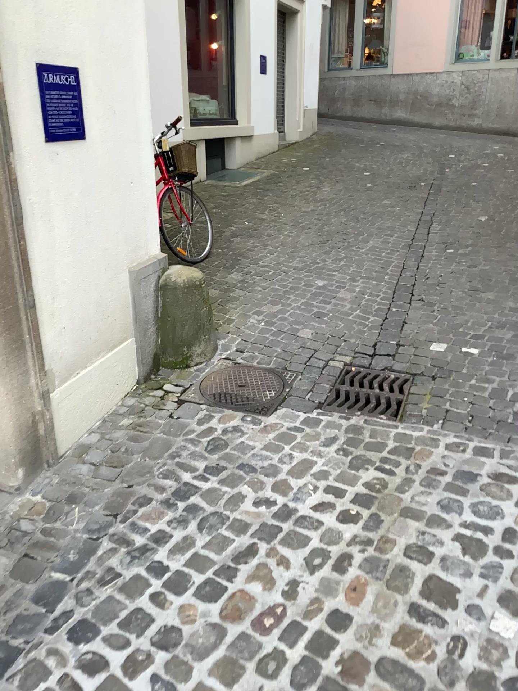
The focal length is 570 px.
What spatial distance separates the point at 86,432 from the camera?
8.95 feet

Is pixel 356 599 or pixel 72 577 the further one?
pixel 72 577

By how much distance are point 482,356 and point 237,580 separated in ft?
6.84

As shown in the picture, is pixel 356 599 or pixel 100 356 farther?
pixel 100 356

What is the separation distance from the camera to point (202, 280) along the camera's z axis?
3.69 meters

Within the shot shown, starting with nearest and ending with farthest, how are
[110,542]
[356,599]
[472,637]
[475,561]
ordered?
[472,637] → [356,599] → [475,561] → [110,542]

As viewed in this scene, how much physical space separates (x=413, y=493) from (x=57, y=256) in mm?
1724

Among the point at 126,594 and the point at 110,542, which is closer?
the point at 126,594

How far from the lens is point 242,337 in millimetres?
3658

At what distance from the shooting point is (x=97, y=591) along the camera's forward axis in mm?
1857

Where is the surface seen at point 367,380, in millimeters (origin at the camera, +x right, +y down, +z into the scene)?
(605, 237, 3172)

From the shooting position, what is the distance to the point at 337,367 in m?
3.31

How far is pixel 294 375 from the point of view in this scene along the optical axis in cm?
324

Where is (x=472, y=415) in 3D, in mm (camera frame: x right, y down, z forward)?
(1034, 375, 2760)

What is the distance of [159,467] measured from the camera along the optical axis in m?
2.48

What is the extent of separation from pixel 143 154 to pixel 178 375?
1.21m

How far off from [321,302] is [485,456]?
6.36ft

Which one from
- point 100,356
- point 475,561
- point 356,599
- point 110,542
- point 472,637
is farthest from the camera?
point 100,356

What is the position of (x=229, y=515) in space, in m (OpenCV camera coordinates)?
(-0.11, 0.67, 2.17)

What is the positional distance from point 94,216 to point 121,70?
73 centimetres

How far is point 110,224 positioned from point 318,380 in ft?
4.51

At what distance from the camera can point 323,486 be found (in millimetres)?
2316

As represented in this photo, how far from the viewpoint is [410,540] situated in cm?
201
